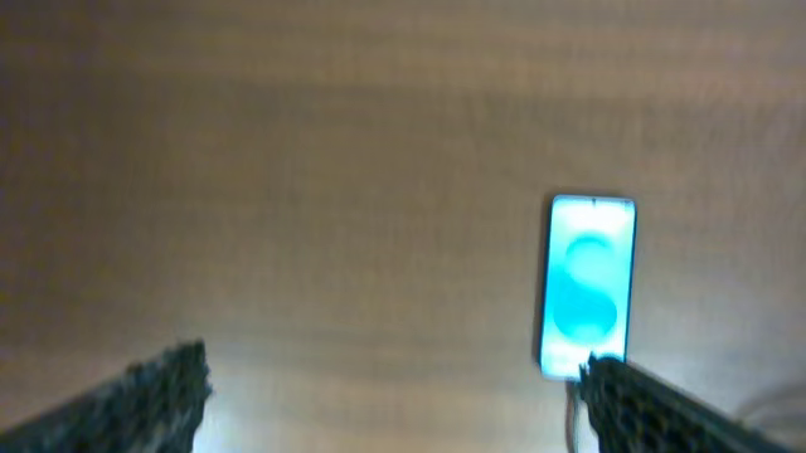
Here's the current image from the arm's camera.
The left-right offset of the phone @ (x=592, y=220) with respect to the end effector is 16.6 cm to the right.
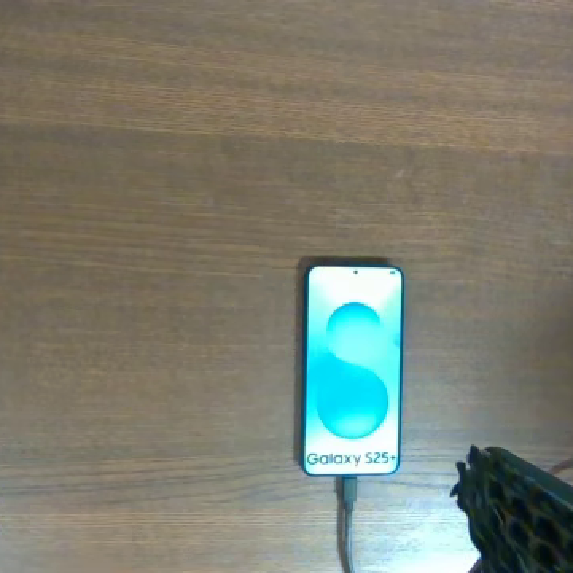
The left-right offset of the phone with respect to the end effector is 8.8 cm to the right.
